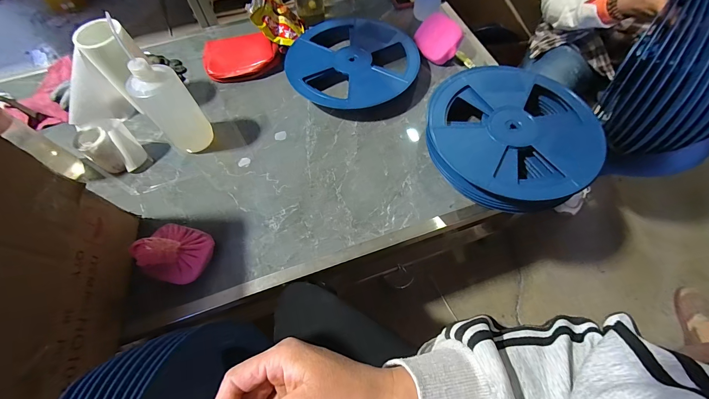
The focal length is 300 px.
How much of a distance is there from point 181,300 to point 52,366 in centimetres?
16.8

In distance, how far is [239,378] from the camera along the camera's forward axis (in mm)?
213

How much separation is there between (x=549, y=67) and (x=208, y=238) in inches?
34.77

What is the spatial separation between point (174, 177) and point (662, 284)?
4.739 ft

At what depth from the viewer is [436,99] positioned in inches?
25.11

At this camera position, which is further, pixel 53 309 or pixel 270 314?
pixel 270 314

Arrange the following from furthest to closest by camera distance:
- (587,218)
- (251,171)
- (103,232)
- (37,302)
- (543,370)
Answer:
(587,218), (251,171), (103,232), (37,302), (543,370)

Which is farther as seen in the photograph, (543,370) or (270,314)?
(270,314)

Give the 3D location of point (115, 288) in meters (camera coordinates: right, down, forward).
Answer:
(-0.410, 0.152, 0.516)

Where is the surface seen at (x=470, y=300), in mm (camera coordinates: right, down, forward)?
(368, 319, 956)

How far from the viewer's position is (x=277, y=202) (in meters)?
0.623

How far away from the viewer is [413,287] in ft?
3.152

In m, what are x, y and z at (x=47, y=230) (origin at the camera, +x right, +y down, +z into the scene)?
(-0.419, 0.042, 0.411)

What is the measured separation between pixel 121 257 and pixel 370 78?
2.048ft

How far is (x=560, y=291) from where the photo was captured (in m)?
0.961

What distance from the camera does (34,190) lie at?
40.1 cm

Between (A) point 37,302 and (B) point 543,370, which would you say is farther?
(A) point 37,302

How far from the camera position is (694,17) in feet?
1.723

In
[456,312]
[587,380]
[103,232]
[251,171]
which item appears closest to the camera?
[587,380]

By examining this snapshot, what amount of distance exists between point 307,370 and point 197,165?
604mm

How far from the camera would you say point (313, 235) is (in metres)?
0.586

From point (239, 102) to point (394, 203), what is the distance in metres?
0.465

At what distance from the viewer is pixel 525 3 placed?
5.902ft
